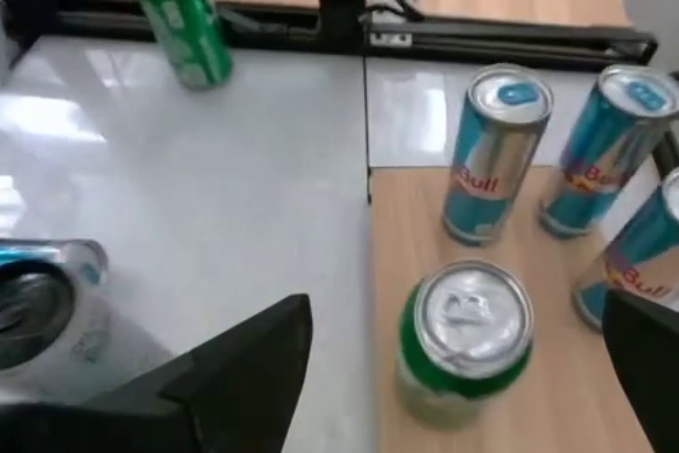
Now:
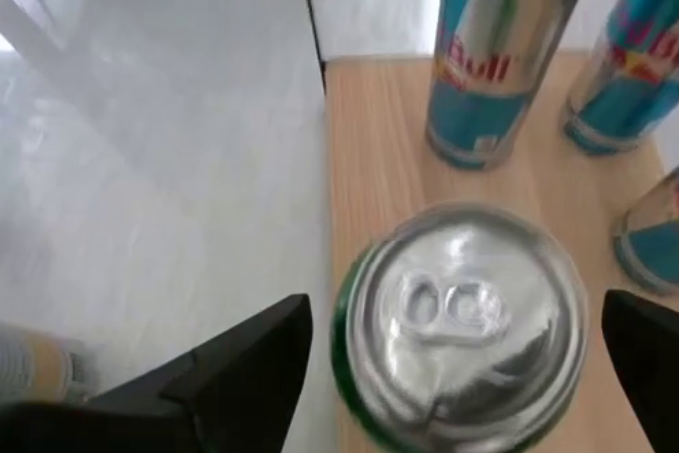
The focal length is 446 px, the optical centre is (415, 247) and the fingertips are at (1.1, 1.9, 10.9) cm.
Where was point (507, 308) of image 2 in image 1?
[493, 313]
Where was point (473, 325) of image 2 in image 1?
[477, 319]
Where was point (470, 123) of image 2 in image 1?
[472, 216]
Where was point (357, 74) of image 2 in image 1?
[393, 177]
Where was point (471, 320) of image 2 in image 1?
[475, 313]
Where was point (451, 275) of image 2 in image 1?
[466, 293]
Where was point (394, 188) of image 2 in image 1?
[419, 257]
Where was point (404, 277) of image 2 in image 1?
[443, 293]
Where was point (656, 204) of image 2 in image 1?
[595, 270]
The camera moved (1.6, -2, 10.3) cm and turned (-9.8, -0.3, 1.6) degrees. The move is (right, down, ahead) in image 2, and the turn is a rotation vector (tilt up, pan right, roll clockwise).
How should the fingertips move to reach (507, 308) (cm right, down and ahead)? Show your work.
Same point in image 1: (493, 313)
Lens distortion: small
Corrected for the turn = (493, 313) rotated by (9.8, 0.3, -1.6) degrees = (495, 234)
Parallax in y = 234 - 308 = -74 px
Pixels from centre = 234 - 247 = -13 px
Depth = (focal length * move down - pixels from centre * move ahead) / parallax = (446 * (-2) - (-13) * 10.3) / (-74) = (-892 - (-133.9)) / (-74) = -758.1 / (-74) = 10.2 cm
Right of the camera = (x - centre x) * depth / focal length = (507 - 415) * 10.2 / 446 = 2.1 cm
Down from the camera = (y - centre y) * depth / focal length = (308 - 247) * 10.2 / 446 = 1.4 cm
Offset = (right, down, depth) - fingertips = (2.1, 1.4, 10.2) - (1.1, 1.9, 10.9) = (1.0, -0.5, -0.7) cm
Would the fingertips close on that exact spot? yes
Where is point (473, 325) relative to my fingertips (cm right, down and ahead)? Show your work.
Same point in image 1: (477, 319)
Lens distortion: small
Corrected for the turn = (477, 319) rotated by (9.8, 0.3, -1.6) degrees = (480, 240)
Parallax in y = 240 - 325 = -85 px
Pixels from centre = 240 - 247 = -7 px
Depth = (focal length * move down - pixels from centre * move ahead) / parallax = (446 * (-2) - (-7) * 10.3) / (-85) = (-892 - (-72.1)) / (-85) = -819.9 / (-85) = 9.6 cm
Right of the camera = (x - centre x) * depth / focal length = (473 - 415) * 9.6 / 446 = 1.2 cm
Down from the camera = (y - centre y) * depth / focal length = (325 - 247) * 9.6 / 446 = 1.7 cm
Offset = (right, down, depth) - fingertips = (1.2, 1.7, 9.6) - (1.1, 1.9, 10.9) = (0.1, -0.2, -1.3) cm
Would the fingertips close on that exact spot? yes
